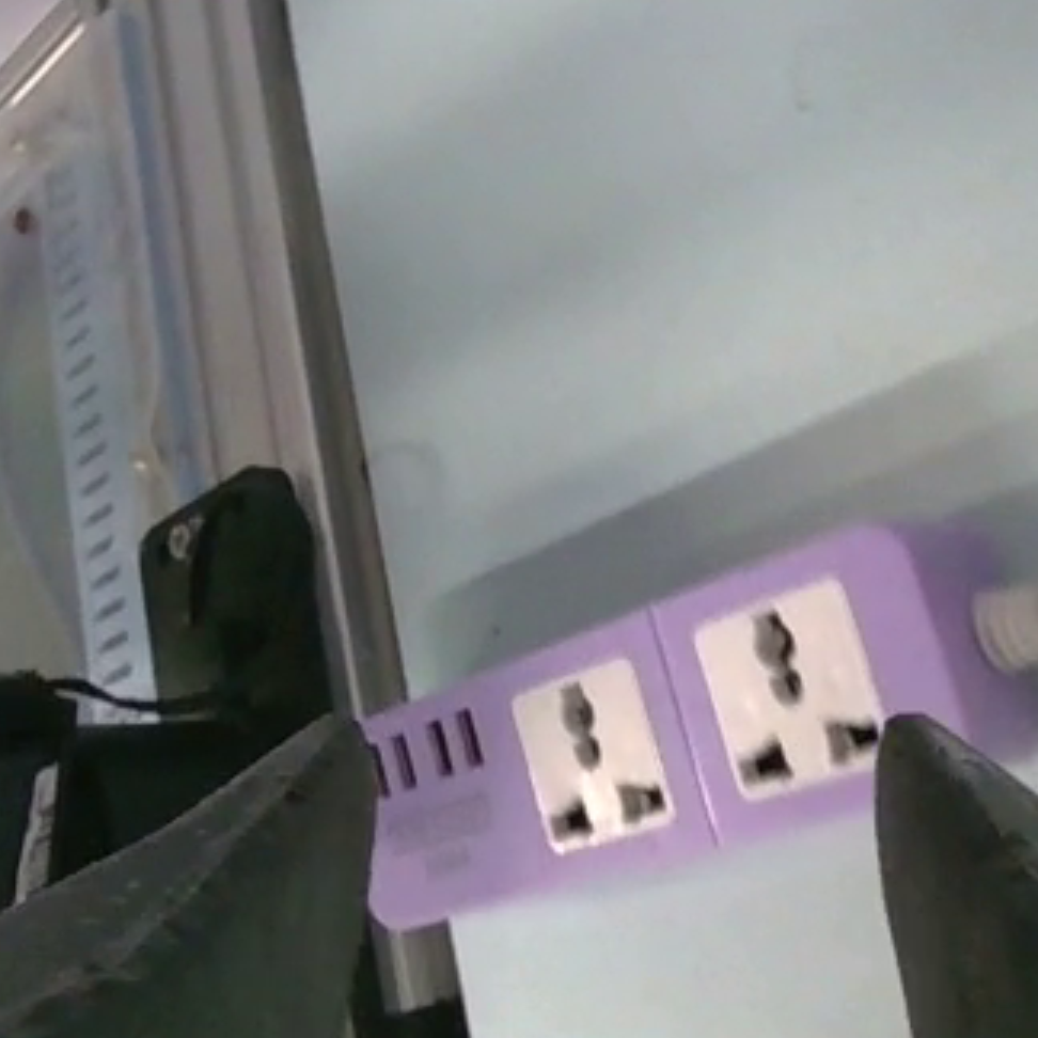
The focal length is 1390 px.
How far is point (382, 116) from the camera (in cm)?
38.2
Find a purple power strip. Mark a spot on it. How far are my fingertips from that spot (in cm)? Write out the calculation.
Where the fingertips would meet: at (619, 735), depth ≈ 14.9 cm
Purple power strip: at (667, 741), depth ≈ 26.6 cm
Ahead = object depth - fingertip depth = 26.6 - 14.9 = 11.7 cm
Right of the fingertips ≈ 0.9 cm
Down from the fingertips ≈ 1.5 cm
Total distance = √(ahead² + right² + down²) = √(11.7² + 0.9² + 1.5²) = 11.8 cm
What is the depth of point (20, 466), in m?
0.500
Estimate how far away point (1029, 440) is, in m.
0.256
